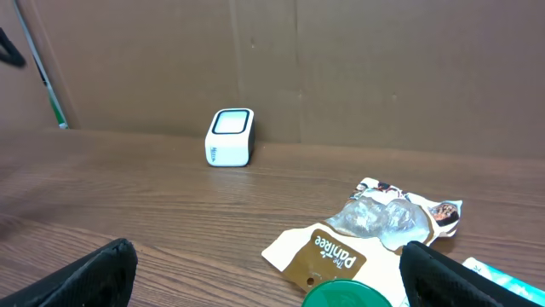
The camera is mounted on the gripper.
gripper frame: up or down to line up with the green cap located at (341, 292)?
down

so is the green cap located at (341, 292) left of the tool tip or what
no

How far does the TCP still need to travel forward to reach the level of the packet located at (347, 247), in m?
approximately 0.154 m

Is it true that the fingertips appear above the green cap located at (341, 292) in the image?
yes

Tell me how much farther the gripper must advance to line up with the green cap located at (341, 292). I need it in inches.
approximately 2.4 in

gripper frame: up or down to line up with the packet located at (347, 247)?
down

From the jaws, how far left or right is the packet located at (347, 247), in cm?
8.1 cm right

